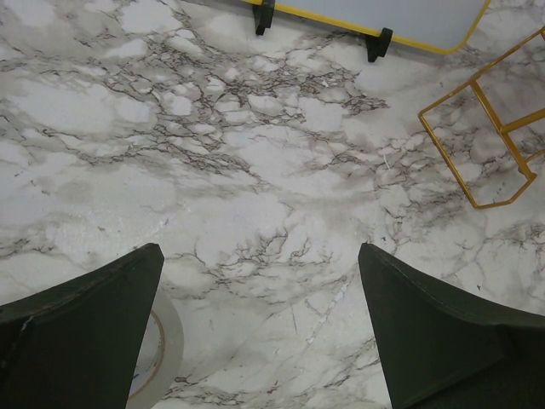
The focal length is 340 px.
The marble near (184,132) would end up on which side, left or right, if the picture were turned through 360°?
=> Left
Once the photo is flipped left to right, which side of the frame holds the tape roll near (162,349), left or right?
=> Right
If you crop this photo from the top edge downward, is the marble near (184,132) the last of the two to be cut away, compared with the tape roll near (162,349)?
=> No
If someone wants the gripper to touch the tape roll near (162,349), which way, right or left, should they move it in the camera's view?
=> Left
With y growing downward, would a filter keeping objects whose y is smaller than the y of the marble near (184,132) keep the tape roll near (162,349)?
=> No
